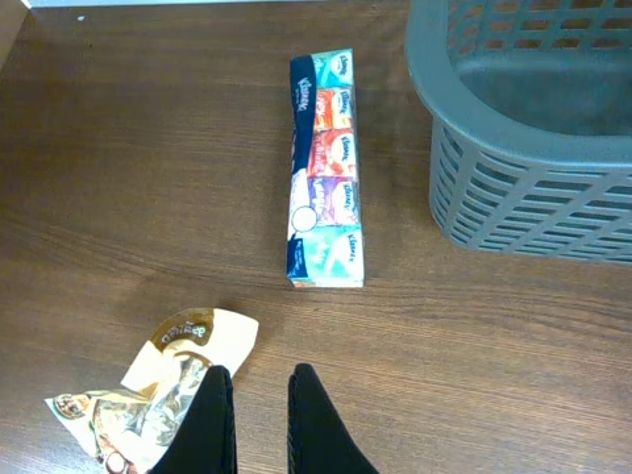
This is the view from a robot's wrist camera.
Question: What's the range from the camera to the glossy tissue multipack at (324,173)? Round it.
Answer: About 44 centimeters from the camera.

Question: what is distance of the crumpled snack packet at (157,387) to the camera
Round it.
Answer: 40 centimeters, roughly.

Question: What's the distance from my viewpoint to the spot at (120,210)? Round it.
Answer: Somewhere near 53 centimeters.

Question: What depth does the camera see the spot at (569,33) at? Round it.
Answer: Somewhere near 46 centimeters.

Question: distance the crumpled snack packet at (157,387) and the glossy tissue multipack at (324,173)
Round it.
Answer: Roughly 27 centimeters.

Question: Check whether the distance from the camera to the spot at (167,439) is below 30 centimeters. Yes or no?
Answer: no

